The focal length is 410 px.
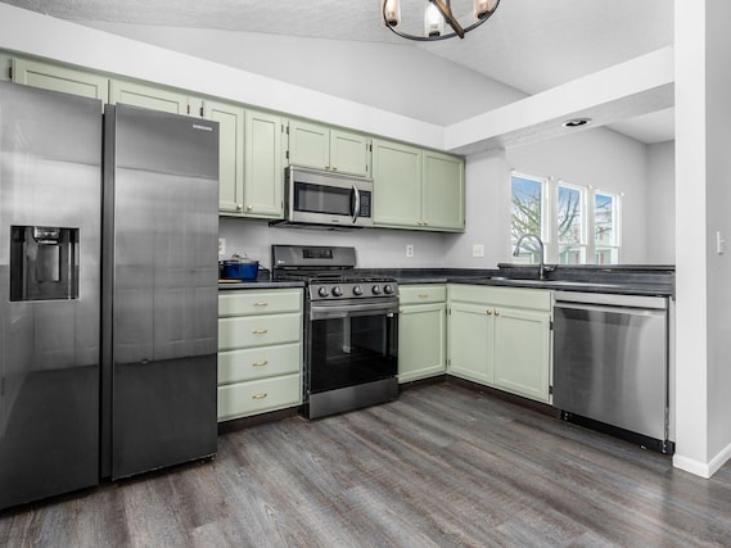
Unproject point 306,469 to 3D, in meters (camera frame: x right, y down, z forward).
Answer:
(-0.30, 0.98, 2.07)

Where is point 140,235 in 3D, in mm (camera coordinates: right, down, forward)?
(-1059, -182, 1912)

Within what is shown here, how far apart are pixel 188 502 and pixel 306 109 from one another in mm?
2620

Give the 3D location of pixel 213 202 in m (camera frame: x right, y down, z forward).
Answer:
(-0.79, -0.37, 2.12)

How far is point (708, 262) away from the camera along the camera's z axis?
82.8 inches

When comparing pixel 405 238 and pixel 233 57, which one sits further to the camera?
pixel 405 238

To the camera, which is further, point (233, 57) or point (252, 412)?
point (233, 57)

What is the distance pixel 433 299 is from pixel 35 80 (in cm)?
297

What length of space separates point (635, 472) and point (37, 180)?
304 centimetres

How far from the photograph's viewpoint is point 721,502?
1.84m

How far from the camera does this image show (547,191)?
5.93m

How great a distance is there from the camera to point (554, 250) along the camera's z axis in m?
6.21

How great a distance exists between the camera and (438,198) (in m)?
3.95

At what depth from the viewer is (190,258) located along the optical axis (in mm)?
2057

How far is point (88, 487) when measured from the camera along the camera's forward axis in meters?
1.81

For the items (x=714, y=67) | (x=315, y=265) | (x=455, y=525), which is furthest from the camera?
(x=315, y=265)

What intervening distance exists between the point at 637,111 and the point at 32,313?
3788 mm

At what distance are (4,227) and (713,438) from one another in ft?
11.1

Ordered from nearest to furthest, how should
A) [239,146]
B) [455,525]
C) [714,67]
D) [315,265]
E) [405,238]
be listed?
[455,525] → [714,67] → [239,146] → [315,265] → [405,238]

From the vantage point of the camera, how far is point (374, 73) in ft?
12.7

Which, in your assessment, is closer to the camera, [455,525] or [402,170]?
[455,525]

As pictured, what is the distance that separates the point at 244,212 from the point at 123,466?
1664mm

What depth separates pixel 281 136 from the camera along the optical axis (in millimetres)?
3018
